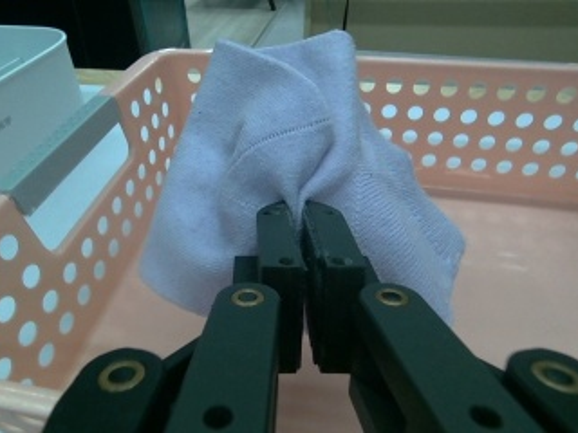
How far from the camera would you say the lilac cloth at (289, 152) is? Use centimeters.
It's 10.5 cm away.

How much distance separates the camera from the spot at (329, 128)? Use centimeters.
The depth is 10.9 cm.

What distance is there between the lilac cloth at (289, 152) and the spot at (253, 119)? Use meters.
They're about 0.016 m apart.

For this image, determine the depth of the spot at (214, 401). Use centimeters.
4.8 cm from the camera.

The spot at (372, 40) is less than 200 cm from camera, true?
Yes.

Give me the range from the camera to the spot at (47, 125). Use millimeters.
Looks like 263 mm.

